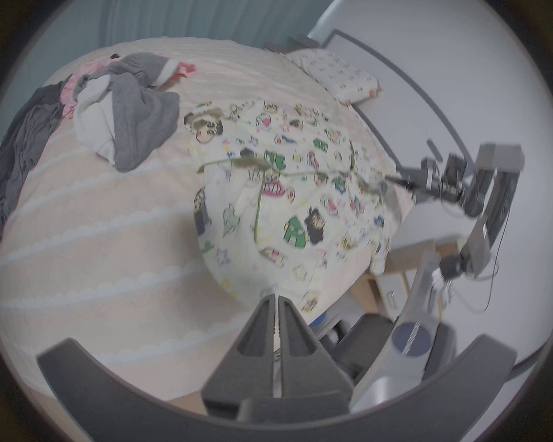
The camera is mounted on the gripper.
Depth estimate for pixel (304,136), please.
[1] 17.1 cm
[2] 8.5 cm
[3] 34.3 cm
[3] 34.3 cm
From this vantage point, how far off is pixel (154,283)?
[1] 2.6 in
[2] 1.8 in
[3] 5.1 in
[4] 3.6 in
[3] 5.1 in
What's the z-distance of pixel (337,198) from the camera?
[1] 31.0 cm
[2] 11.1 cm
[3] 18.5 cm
[1] 31.0 cm
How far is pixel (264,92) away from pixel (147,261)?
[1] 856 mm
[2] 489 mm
[2] 489 mm
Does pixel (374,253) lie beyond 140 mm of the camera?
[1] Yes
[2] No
[1] Yes
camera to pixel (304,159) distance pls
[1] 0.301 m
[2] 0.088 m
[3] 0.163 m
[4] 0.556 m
[1] 0.301 m
